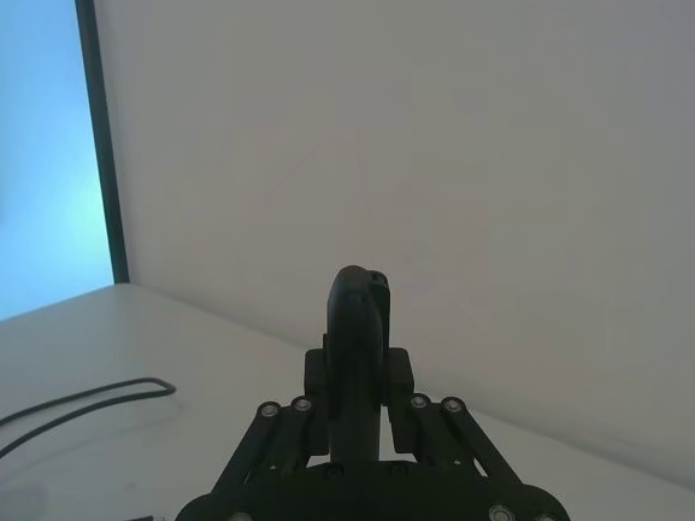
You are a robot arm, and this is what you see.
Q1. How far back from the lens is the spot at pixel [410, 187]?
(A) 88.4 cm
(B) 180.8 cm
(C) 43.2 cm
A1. (C) 43.2 cm

